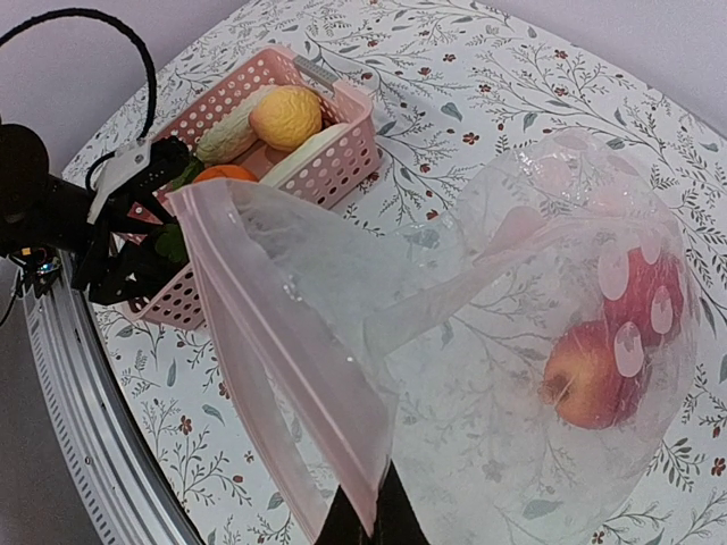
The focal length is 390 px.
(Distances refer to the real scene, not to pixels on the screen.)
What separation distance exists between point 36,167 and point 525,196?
15.59 inches

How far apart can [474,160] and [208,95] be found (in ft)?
1.032

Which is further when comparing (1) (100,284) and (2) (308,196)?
(2) (308,196)

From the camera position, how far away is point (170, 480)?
1.046ft

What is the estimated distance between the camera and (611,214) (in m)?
0.298

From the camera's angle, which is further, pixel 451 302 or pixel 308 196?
pixel 308 196

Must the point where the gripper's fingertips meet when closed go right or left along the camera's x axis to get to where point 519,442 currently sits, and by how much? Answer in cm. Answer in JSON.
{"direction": "right", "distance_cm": 11.8}

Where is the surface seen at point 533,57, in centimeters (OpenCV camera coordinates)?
(21.0, -26.5, 40.2)

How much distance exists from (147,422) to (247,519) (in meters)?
0.154

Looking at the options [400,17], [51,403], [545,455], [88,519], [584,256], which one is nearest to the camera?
[545,455]

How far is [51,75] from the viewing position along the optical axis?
0.508 metres

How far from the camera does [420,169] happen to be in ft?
1.237

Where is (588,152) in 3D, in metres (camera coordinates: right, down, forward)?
(0.218, -0.115, 0.323)

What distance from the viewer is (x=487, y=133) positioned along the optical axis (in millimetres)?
374

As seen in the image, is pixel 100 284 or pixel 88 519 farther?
pixel 88 519

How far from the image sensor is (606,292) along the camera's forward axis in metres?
0.267

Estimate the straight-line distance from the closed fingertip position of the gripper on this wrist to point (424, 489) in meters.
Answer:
0.215

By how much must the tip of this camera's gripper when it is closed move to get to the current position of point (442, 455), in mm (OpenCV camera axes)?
(59, 93, 181)

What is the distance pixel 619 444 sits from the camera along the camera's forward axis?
0.773 feet

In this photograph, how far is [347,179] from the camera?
1.208 ft

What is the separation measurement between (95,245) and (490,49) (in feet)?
1.590

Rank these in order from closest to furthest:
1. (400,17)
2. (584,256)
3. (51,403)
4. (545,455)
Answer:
(545,455) → (584,256) → (51,403) → (400,17)

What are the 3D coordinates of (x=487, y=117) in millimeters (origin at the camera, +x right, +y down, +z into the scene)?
(133, -165, 382)

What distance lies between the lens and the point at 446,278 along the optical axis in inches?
12.78

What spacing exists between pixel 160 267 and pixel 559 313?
13.25 inches

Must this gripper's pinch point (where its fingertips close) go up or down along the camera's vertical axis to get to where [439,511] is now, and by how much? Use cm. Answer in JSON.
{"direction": "down", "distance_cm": 13.5}

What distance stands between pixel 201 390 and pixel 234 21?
67.6 centimetres
